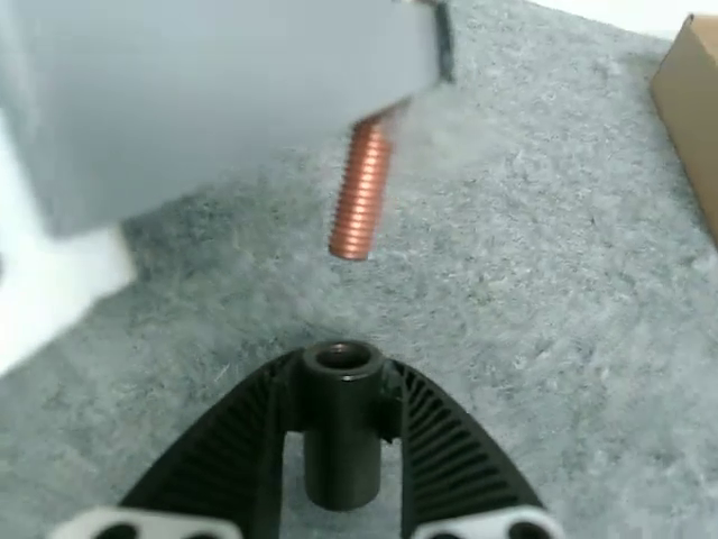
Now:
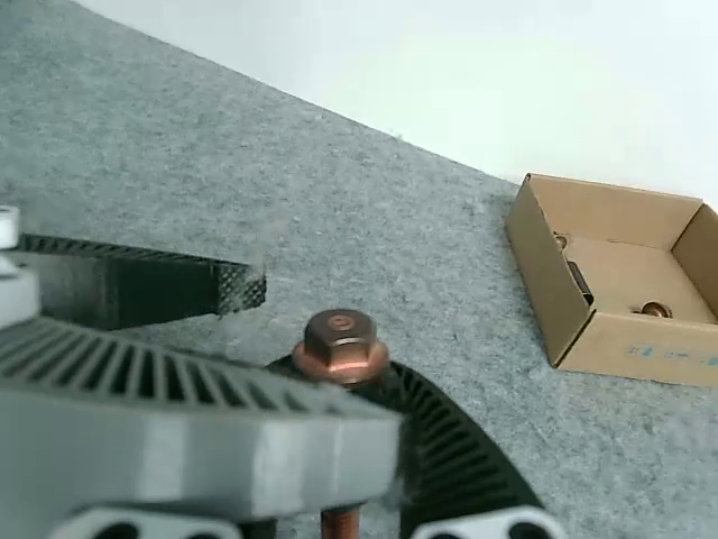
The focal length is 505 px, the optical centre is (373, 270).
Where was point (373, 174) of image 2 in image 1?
[479, 37]
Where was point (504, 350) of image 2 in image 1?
[655, 236]
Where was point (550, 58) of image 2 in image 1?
out of view
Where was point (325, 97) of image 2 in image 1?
out of view
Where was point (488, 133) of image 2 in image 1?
out of view
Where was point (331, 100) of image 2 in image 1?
out of view
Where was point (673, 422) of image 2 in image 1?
out of view
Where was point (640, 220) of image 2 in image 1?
out of view
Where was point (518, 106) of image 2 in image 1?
out of view
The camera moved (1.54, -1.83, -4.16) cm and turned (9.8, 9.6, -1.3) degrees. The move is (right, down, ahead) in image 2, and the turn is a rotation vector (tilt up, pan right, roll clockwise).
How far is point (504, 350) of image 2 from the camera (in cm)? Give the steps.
Same point in image 1: (655, 236)
Lens distortion: small
With the camera's turn undone = (655, 236) rotated by (-9.8, -9.6, 1.3) degrees = (553, 327)
Parallax in x = 553 - 504 = 49 px
Pixels from centre = 553 - 373 = 180 px
Depth = (focal length · move right - pixels from centre · move ahead) / parallax = (505 · 1.54 - 180 · (-4.16)) / 49 = (777.7 - (-748.8)) / 49 = 1526.5 / 49 = 31.2 cm
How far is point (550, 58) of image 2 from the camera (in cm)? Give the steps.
Same point in image 1: out of view, so can't triangulate
Estimated depth ≈ 41.3 cm
